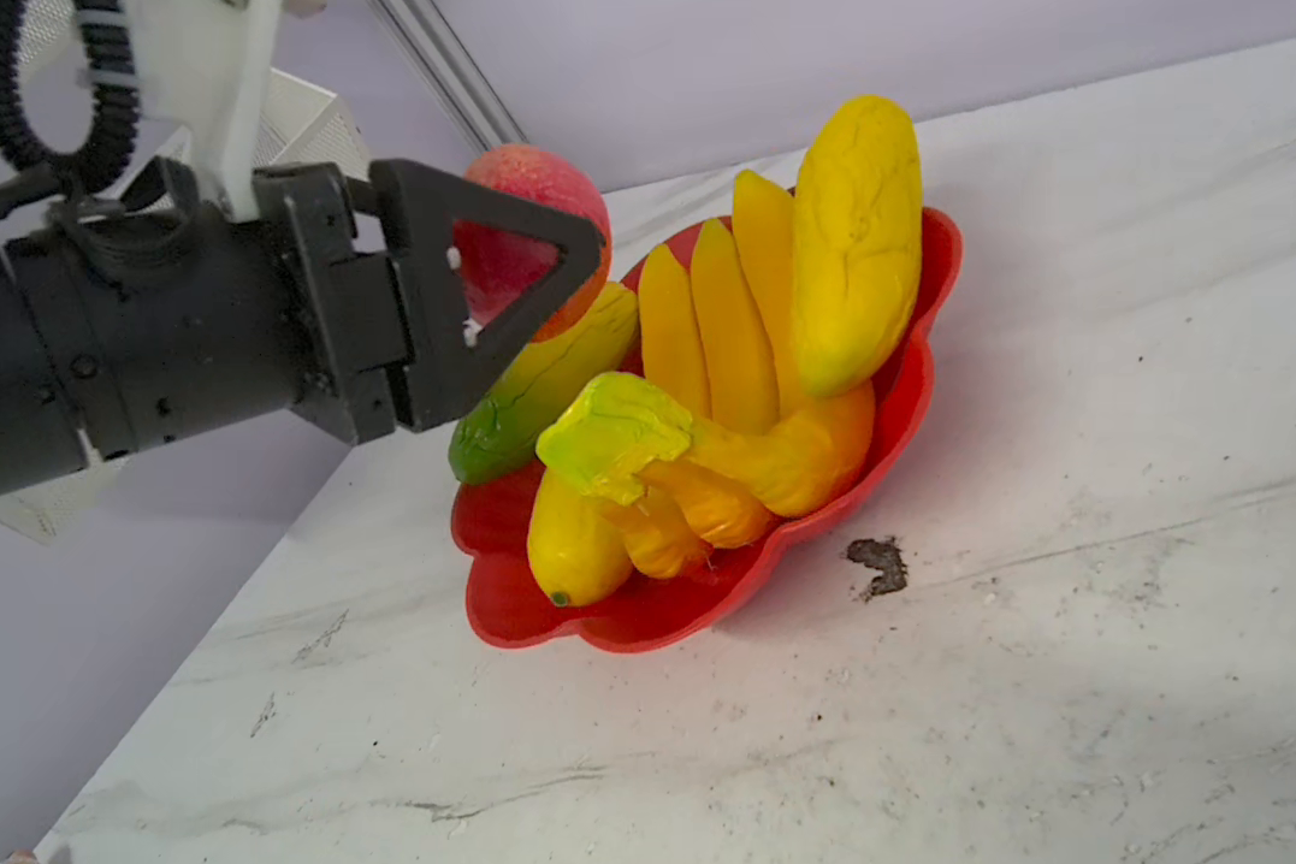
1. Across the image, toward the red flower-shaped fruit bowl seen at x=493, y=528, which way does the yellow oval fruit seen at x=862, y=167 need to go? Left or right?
left
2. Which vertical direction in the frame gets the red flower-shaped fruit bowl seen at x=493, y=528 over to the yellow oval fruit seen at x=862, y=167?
up
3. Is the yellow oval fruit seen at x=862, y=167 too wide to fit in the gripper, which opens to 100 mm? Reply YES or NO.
NO
